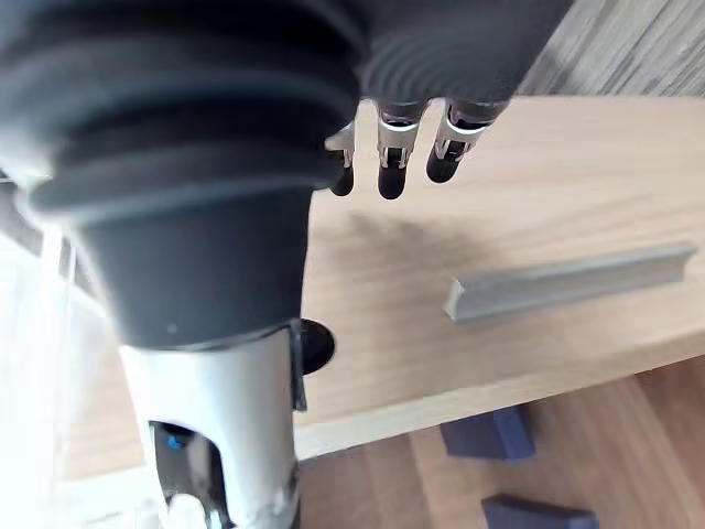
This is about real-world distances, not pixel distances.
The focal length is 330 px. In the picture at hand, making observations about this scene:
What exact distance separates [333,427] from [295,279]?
0.093 metres

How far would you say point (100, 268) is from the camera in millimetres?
54

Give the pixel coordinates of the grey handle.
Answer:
(567,281)

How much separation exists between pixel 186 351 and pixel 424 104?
98mm

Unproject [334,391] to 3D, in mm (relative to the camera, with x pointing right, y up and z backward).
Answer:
(-4, -47, -137)

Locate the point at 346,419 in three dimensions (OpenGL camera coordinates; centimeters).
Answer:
(0.1, -5.7, -13.4)

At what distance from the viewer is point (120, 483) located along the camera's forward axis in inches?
4.70

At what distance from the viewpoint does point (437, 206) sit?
20.8 centimetres

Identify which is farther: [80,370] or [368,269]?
[368,269]

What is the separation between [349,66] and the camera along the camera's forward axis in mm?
59

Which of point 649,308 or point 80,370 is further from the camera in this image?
point 649,308

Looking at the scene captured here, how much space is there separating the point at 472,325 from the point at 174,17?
0.159 meters

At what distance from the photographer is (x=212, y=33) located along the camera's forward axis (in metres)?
0.043

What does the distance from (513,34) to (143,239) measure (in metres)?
0.077

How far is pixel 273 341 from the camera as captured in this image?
6.2cm

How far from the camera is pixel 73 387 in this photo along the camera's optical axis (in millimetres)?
129

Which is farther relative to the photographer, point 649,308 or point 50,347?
point 649,308

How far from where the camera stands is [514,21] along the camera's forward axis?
0.197 feet
